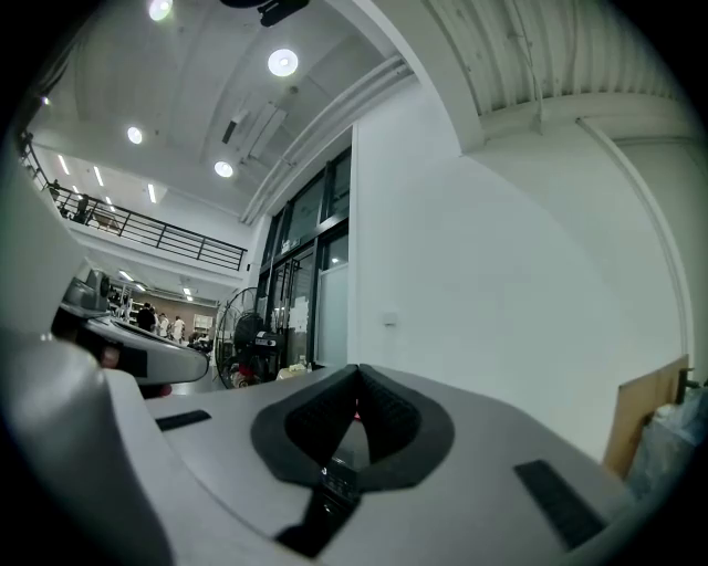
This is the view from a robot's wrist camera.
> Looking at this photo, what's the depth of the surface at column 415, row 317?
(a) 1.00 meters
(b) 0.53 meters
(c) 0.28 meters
a
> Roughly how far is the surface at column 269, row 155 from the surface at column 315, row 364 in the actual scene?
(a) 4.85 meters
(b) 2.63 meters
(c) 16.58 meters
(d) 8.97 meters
a
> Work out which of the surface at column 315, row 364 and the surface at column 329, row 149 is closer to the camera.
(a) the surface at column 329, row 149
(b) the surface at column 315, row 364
b
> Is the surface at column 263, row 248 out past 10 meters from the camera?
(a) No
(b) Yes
a
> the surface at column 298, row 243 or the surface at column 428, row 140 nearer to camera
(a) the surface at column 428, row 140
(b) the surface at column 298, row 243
a
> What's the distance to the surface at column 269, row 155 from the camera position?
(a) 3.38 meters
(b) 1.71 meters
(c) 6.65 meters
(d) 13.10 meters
a
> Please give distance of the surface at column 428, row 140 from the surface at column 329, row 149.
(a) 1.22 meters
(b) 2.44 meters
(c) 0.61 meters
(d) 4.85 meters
b
